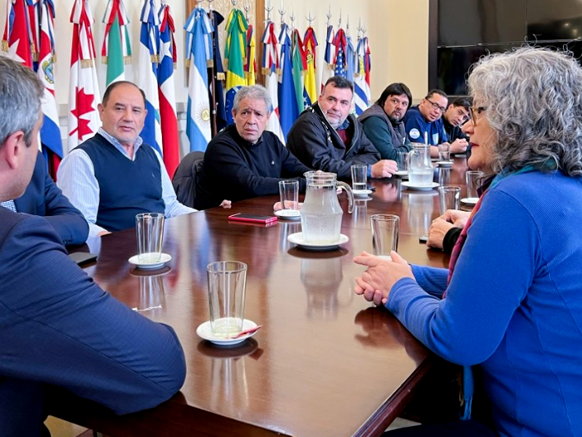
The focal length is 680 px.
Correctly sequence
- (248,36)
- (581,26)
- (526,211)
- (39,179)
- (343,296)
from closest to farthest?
1. (526,211)
2. (343,296)
3. (39,179)
4. (248,36)
5. (581,26)

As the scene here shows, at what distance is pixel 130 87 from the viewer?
2883mm

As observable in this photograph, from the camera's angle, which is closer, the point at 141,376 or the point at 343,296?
the point at 141,376

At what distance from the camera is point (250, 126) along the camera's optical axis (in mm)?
3480

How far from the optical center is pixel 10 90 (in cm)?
100

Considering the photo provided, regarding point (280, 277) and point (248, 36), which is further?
point (248, 36)

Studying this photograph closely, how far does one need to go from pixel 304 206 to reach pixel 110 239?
602 mm

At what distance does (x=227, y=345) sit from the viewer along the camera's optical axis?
115 centimetres

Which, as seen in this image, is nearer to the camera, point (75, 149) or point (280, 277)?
point (280, 277)

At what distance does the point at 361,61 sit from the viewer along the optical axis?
310 inches

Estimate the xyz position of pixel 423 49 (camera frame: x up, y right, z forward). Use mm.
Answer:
(2203, 1731, 8894)

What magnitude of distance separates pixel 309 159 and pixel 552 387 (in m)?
3.08

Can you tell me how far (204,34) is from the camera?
5281 mm

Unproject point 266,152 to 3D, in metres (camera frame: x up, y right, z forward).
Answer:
(0.36, -0.13, 3.66)

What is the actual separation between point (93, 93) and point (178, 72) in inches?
47.0

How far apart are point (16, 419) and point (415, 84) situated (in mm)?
8476

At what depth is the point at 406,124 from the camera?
6.08m

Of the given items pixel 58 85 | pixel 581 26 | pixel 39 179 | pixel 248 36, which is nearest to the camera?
pixel 39 179

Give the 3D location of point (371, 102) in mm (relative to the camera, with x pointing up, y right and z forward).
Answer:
(1533, 1064, 9019)

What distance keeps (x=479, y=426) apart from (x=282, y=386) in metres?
0.49

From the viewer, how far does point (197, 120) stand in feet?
17.3

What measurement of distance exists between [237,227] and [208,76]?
3.57 m

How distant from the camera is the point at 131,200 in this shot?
2.84m
